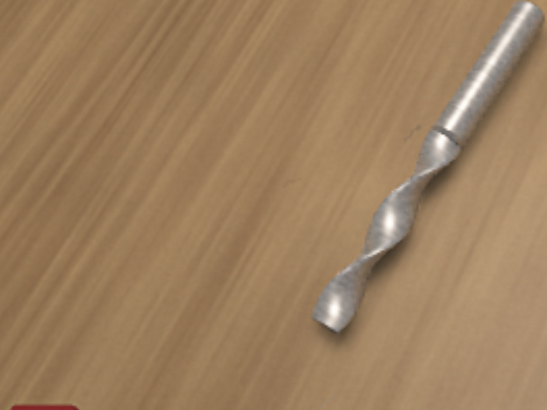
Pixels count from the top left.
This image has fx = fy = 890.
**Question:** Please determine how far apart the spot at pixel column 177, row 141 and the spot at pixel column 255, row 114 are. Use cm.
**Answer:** Around 2.3 centimetres.

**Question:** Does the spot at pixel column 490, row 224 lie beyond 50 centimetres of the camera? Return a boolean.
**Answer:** False

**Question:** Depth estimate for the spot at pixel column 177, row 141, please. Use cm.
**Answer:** Around 25.7 centimetres.

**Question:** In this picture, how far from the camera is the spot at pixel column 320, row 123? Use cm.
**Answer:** Around 24.5 centimetres.

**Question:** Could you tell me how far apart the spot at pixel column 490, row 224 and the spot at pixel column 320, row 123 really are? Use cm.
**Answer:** Around 5.6 centimetres.

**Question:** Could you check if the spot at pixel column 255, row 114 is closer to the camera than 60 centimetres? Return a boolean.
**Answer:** True

